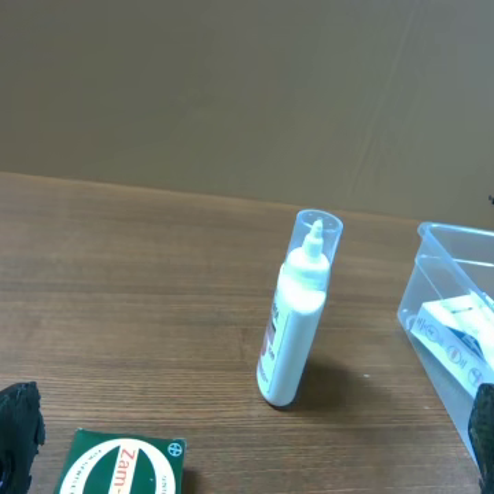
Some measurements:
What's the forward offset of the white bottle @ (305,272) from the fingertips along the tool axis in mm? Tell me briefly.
170 millimeters or so.
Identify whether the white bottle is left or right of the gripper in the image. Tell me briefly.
Right, as far as I can tell.
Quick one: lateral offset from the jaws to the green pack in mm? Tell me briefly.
Approximately 71 millimeters to the left.
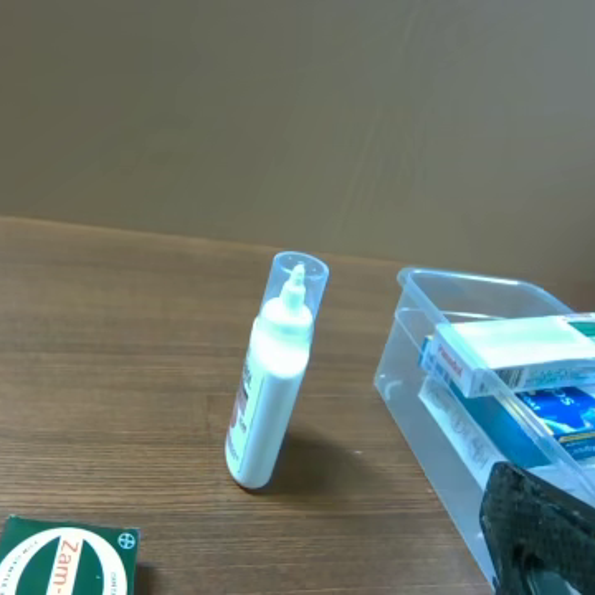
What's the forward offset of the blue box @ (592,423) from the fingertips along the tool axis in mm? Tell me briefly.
177 millimeters or so.
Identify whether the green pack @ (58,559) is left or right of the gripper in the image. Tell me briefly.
Left, as far as I can tell.
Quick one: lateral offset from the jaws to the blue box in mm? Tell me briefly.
Approximately 214 millimeters to the right.
